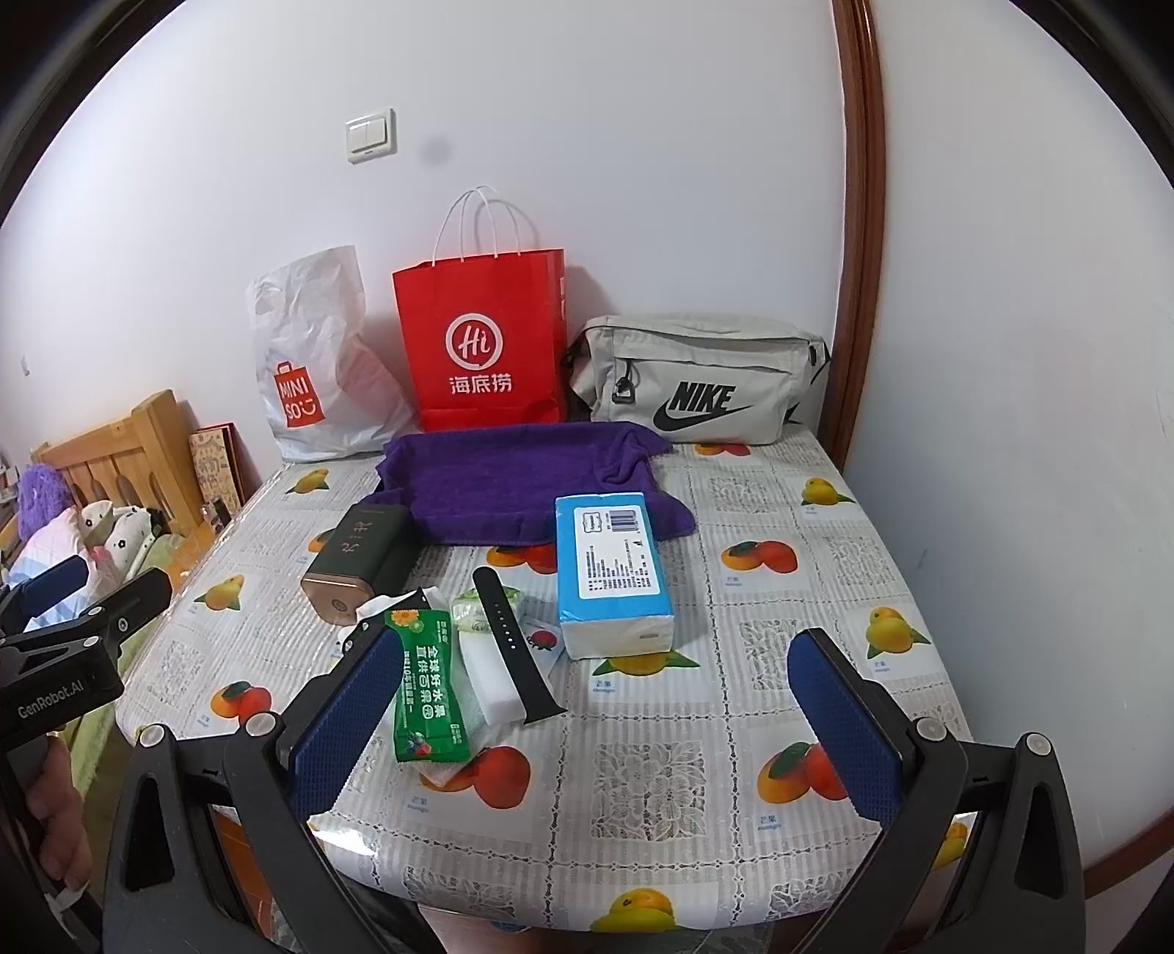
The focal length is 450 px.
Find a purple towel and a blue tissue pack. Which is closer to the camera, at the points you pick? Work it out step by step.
Purple towel: at (483, 488), depth: about 56.7 cm
Blue tissue pack: at (613, 594), depth: about 35.0 cm
Depths: 35.0 < 56.7
Answer: blue tissue pack
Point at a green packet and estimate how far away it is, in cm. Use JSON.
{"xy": [430, 726], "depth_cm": 28.1}
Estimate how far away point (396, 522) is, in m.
0.425
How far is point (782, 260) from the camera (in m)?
0.636
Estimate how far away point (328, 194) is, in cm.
54.2
